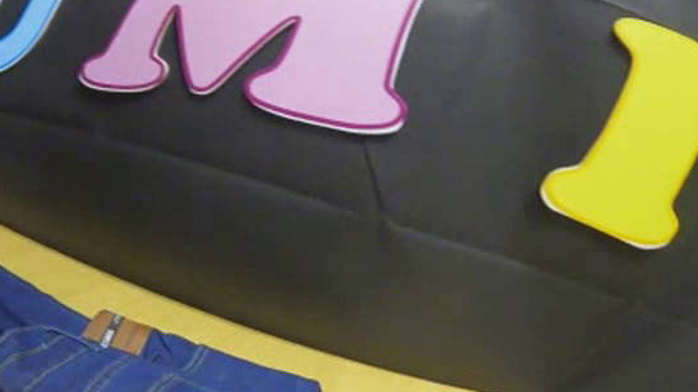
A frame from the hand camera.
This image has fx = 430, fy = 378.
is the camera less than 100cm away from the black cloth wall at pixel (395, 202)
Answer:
Yes
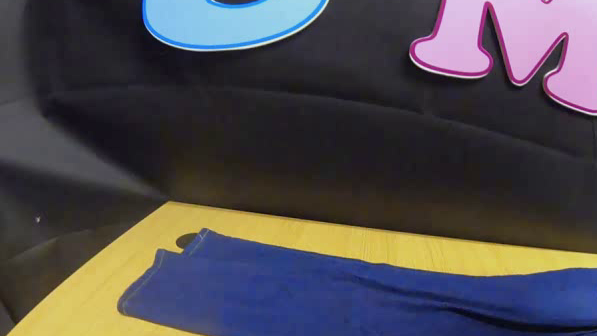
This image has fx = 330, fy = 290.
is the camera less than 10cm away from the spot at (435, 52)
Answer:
No
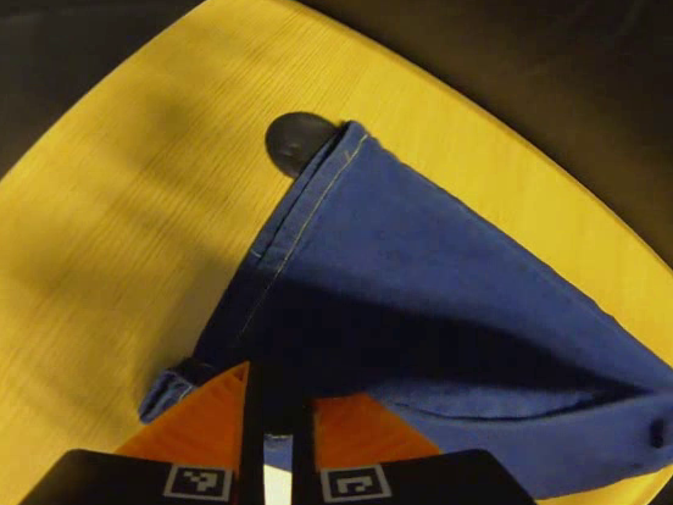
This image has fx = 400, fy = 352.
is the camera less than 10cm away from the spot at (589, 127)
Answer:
No
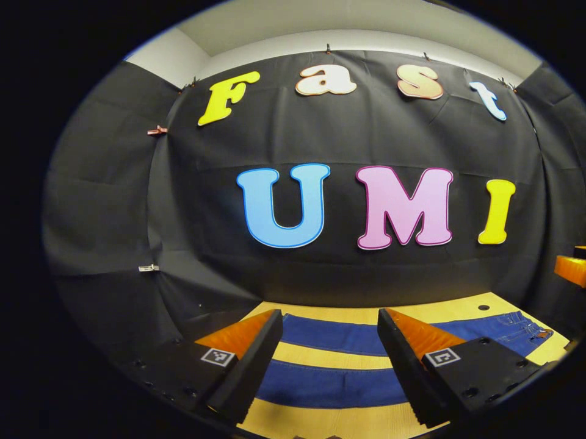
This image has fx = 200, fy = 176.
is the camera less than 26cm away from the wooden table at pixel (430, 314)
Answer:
No
